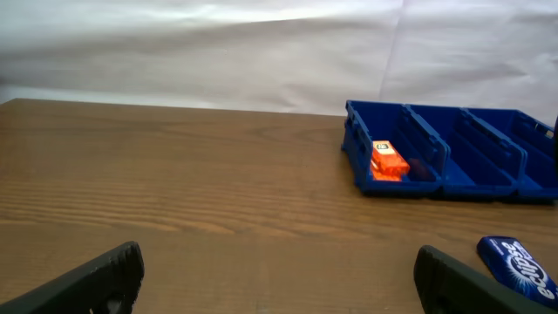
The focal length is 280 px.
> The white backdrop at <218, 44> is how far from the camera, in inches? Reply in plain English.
The camera sees the white backdrop at <218, 44> at a depth of 21.4 inches.
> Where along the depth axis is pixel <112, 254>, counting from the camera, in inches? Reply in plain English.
Seen from the camera, pixel <112, 254> lies at a depth of 3.4 inches.
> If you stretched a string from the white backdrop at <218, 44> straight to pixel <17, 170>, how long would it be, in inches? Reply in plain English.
Going straight from the white backdrop at <218, 44> to pixel <17, 170> covers 14.9 inches.
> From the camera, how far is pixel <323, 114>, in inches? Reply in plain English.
The camera is separated from pixel <323, 114> by 24.2 inches.
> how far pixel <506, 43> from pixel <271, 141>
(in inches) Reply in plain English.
The distance of pixel <506, 43> from pixel <271, 141> is about 19.1 inches.
